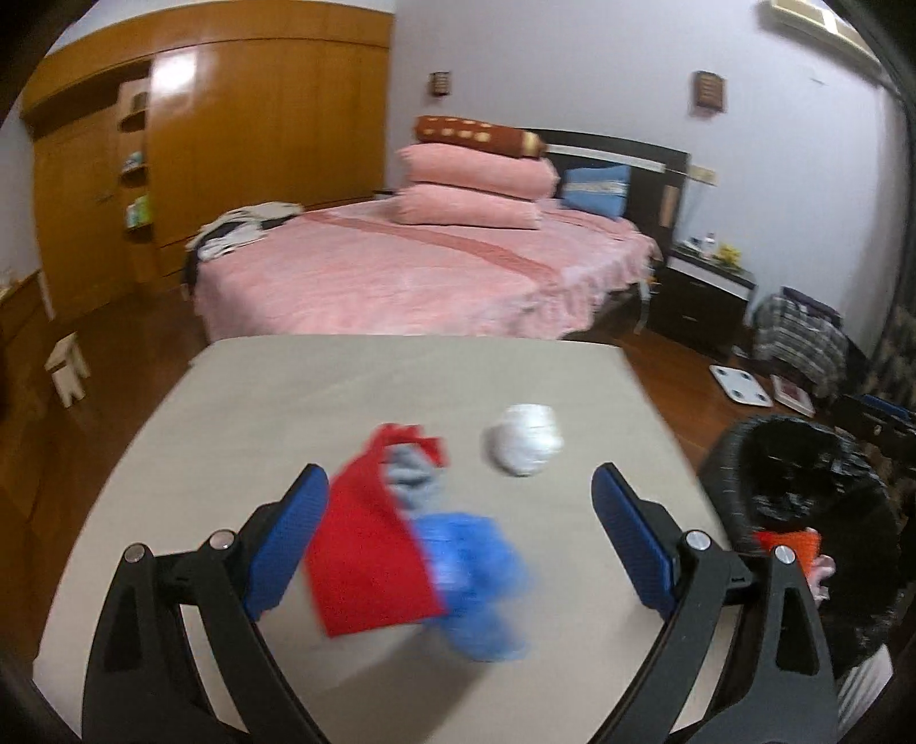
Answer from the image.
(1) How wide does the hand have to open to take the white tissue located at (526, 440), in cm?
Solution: ~6.0 cm.
